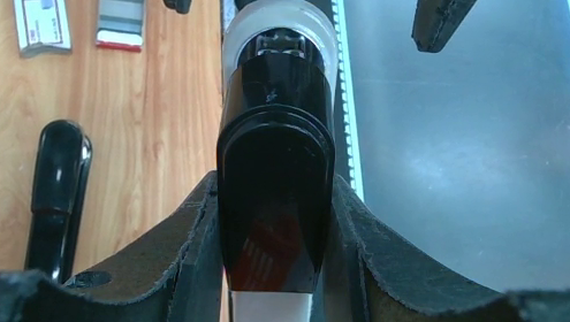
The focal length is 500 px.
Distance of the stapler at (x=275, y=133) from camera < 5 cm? no
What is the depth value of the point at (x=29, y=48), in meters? approx. 0.393 m
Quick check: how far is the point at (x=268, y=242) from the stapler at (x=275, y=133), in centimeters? approx. 3.1 cm
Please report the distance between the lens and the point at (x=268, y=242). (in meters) approx. 0.125 m
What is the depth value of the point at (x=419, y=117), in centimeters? approx. 51.8 cm
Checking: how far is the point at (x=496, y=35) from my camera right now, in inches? approx. 23.1 in
